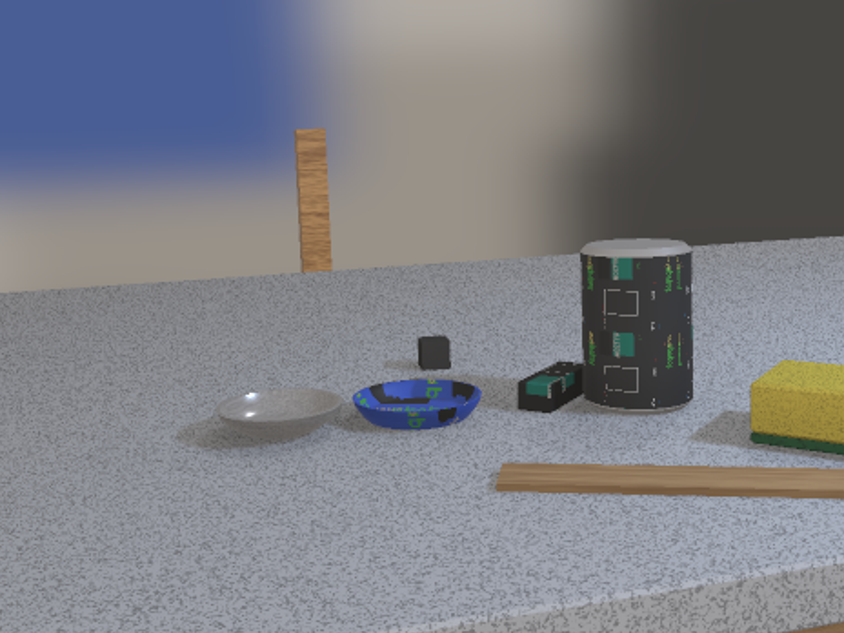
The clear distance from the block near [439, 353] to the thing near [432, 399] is 8.9 centimetres.
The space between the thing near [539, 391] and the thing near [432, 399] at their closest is 2.5 centimetres.
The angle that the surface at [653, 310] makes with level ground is 90°.
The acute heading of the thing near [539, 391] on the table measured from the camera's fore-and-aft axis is 32°.
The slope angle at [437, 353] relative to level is 90°.
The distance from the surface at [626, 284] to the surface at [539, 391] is 9.4 centimetres.
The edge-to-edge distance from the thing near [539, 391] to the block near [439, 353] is 10.7 centimetres.
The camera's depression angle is 10°.
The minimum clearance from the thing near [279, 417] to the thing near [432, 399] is 0.8 centimetres.
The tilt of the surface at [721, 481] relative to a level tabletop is 2°.
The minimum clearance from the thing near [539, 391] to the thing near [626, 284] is 0.6 centimetres.
